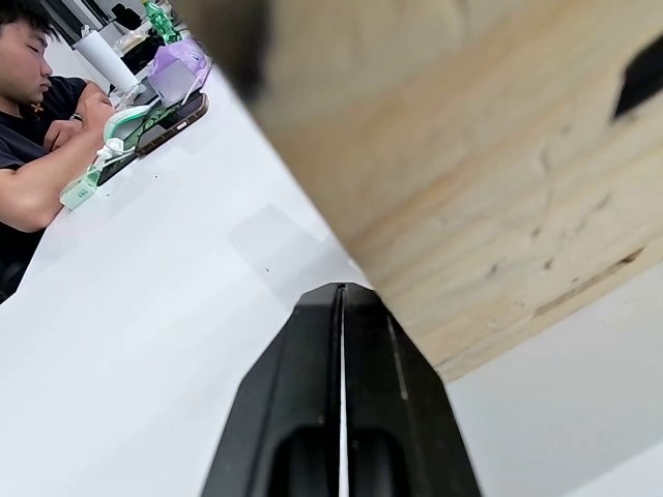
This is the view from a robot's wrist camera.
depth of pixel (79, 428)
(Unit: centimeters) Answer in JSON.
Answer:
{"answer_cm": 22}
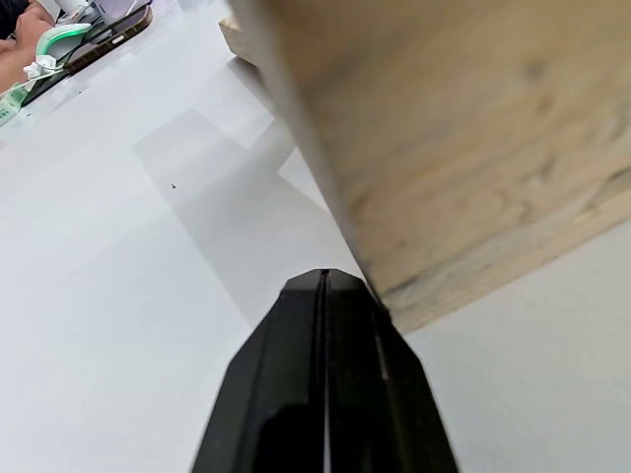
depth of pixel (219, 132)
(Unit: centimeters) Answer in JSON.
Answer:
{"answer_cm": 18}
